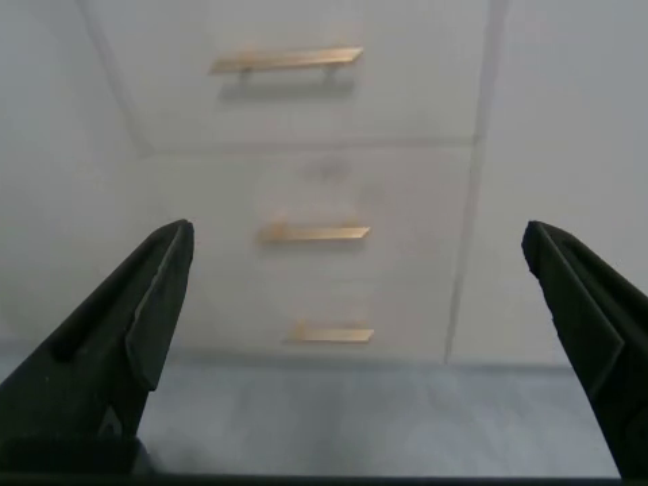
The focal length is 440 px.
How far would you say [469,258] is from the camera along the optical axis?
2.023 feet

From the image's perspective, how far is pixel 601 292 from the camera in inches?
3.78

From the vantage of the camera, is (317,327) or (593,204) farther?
(317,327)

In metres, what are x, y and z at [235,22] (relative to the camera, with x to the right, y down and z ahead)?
(-0.084, -0.211, 0.418)

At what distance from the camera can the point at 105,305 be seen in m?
0.092

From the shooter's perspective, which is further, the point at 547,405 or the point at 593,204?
the point at 547,405

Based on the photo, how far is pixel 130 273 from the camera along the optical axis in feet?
0.324

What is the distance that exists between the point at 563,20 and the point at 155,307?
44.6cm

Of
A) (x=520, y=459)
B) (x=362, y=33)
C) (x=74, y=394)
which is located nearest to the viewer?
(x=74, y=394)

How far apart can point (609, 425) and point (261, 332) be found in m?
0.743

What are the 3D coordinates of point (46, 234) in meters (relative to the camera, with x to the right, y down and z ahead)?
(-0.425, -0.013, 0.674)

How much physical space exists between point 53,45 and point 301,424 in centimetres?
65.5

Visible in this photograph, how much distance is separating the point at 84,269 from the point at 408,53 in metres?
0.609

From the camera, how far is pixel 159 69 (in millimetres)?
461

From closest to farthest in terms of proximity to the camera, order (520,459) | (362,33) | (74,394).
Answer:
(74,394), (362,33), (520,459)

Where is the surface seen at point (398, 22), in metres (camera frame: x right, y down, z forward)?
(0.070, -0.206, 0.406)

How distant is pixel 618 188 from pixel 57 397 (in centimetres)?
59.8

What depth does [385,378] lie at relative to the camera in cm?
80.3

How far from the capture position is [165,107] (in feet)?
1.620

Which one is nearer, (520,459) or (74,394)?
(74,394)

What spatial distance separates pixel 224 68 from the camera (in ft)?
1.488

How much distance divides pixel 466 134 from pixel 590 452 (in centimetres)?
55.9

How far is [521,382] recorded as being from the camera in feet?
2.527
